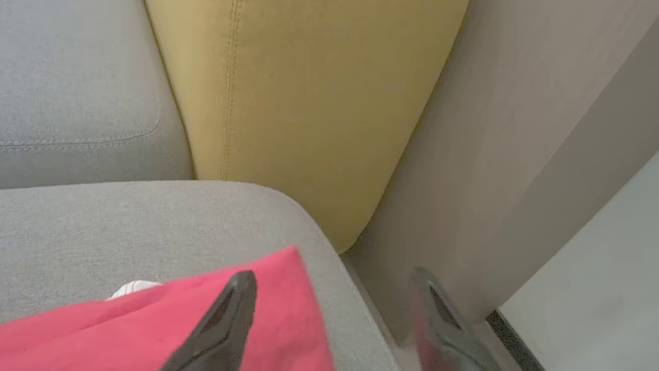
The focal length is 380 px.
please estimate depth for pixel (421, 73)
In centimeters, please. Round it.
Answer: 49 centimeters
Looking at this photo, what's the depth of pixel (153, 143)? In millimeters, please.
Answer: 496 millimeters
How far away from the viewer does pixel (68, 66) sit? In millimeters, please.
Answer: 524 millimeters
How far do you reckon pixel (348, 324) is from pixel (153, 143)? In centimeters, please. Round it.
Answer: 35 centimeters
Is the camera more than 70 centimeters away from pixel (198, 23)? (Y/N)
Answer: N
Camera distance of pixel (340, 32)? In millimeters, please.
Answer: 415 millimeters
